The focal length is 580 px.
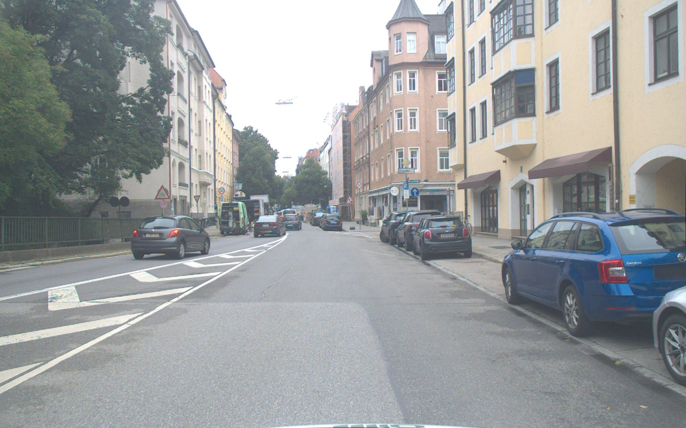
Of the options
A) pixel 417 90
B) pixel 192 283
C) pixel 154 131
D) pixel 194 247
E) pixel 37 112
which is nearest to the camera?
pixel 192 283

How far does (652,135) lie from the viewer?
53.5 ft

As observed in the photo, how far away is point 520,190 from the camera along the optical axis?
88.6ft

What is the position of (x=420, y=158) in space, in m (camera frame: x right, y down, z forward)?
(6.45, -4.40, 51.53)

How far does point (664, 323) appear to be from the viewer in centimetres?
567

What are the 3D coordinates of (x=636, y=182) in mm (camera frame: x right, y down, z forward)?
(8552, -812, 17167)

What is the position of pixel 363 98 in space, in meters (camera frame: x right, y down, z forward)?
(2.02, -14.03, 75.91)

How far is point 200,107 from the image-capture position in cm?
6216

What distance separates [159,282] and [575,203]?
51.5 feet

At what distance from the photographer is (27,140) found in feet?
64.3

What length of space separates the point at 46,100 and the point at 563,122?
18.9 meters

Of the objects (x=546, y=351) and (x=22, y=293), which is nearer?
(x=546, y=351)

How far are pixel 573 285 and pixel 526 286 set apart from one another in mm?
1644

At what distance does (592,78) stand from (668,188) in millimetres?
4573

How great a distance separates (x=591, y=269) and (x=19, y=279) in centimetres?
1302

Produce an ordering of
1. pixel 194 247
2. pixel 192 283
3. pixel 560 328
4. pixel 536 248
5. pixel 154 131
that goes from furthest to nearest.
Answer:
pixel 154 131 → pixel 194 247 → pixel 192 283 → pixel 536 248 → pixel 560 328

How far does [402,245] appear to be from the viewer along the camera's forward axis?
27.2m

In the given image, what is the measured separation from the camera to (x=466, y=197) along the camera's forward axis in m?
34.0

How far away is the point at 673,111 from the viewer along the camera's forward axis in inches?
607

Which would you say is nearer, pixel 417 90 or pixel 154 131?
pixel 154 131

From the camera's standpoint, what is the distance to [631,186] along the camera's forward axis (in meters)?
17.4

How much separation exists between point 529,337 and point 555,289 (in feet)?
3.57

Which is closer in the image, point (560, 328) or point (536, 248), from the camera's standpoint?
point (560, 328)
